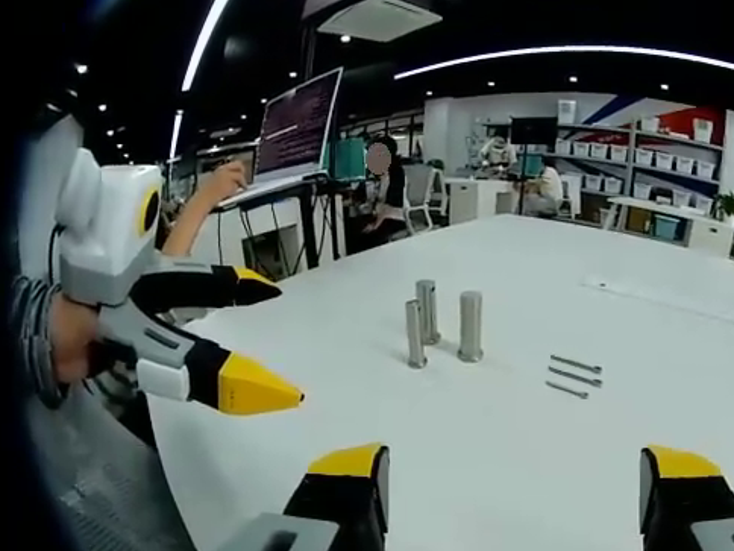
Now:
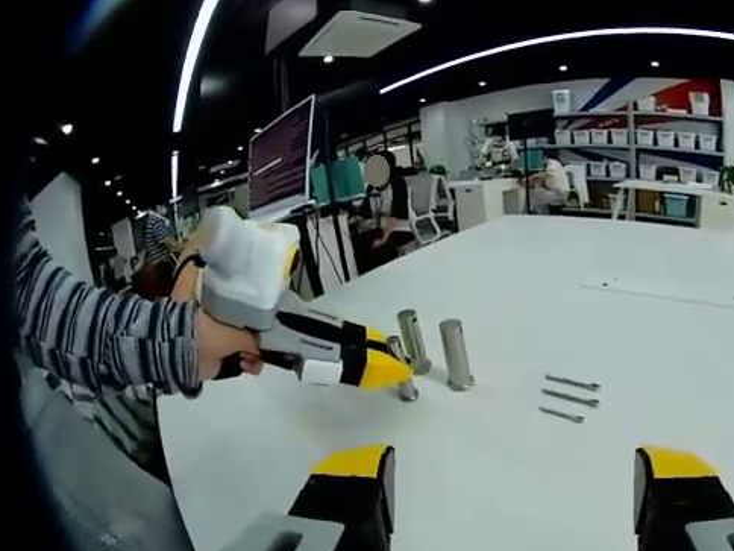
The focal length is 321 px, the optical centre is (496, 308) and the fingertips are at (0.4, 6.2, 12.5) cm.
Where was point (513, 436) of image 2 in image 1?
[522, 405]
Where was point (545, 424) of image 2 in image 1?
[550, 398]
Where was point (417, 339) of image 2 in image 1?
[432, 309]
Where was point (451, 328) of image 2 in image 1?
[470, 300]
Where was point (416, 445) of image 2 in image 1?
[421, 411]
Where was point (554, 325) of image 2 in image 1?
[557, 314]
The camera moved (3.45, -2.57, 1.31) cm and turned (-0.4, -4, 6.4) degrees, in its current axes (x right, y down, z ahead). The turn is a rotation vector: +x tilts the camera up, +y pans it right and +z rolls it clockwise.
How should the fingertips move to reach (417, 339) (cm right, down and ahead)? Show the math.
In image 1: (432, 309)
Lens distortion: small
Corrected for the turn = (432, 309) rotated by (0.4, 4, -6.4) degrees = (455, 313)
Disparity in x = 455 - 417 = 38 px
Pixels from centre = 455 - 496 = -41 px
Depth = (focal length × move right - pixels from centre × move ahead) / disparity = (321 × 3.45 - (-41) × 1.31) / 38 = (1107.45 - (-53.71)) / 38 = 1161.16 / 38 = 30.6 cm
Right of the camera ≈ -7.7 cm
Down from the camera ≈ 3.0 cm
Offset = (right, down, depth) - fingertips = (-7.7, 3.0, 30.6) - (0.4, 6.2, 12.5) = (-8.1, -3.2, 18.1) cm
If I closed now, would that point be between the fingertips? no
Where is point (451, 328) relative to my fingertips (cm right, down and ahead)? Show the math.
In image 1: (470, 300)
Lens distortion: small
Corrected for the turn = (470, 300) rotated by (0.4, 4, -6.4) degrees = (492, 299)
Disparity in x = 492 - 451 = 41 px
Pixels from centre = 492 - 496 = -4 px
Depth = (focal length × move right - pixels from centre × move ahead) / disparity = (321 × 3.45 - (-4) × 1.31) / 41 = (1107.45 - (-5.24)) / 41 = 1112.69 / 41 = 27.1 cm
Right of the camera = (x - centre x) × depth / focal length = (451 - 496) × 27.1 / 321 = -3.8 cm
Down from the camera = (y - centre y) × depth / focal length = (328 - 308) × 27.1 / 321 = 1.7 cm
Offset = (right, down, depth) - fingertips = (-3.8, 1.7, 27.1) - (0.4, 6.2, 12.5) = (-4.2, -4.5, 14.6) cm
If I closed now, would that point be between the fingertips? no
